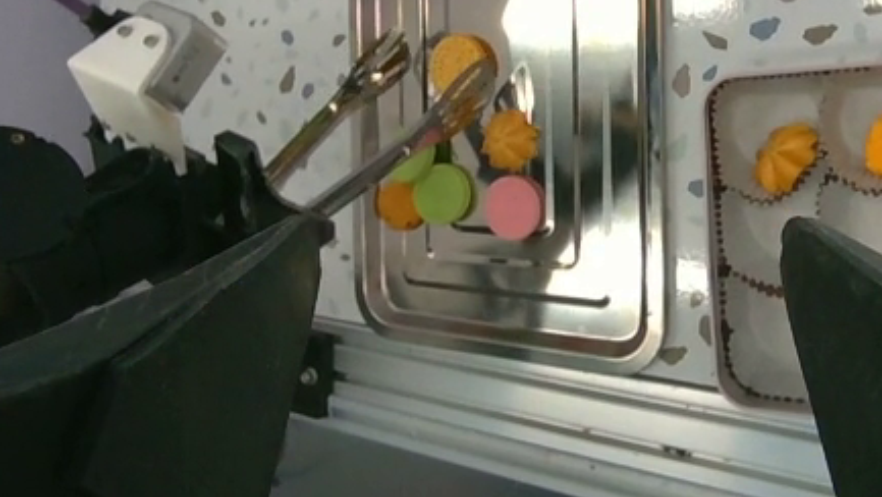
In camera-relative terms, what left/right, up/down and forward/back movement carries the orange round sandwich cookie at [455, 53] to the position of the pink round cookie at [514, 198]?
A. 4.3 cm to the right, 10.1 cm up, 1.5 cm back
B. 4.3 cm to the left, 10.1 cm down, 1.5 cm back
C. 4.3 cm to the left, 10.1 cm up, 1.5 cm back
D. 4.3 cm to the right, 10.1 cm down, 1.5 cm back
D
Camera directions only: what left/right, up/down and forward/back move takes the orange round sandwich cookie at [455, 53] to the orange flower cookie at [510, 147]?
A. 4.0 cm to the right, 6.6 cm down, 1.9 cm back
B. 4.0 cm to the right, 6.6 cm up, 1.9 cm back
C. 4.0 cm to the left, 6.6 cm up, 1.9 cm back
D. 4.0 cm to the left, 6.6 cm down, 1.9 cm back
A
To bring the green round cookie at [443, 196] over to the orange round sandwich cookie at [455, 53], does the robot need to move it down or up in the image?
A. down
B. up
B
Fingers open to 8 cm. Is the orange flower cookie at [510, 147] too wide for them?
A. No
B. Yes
A
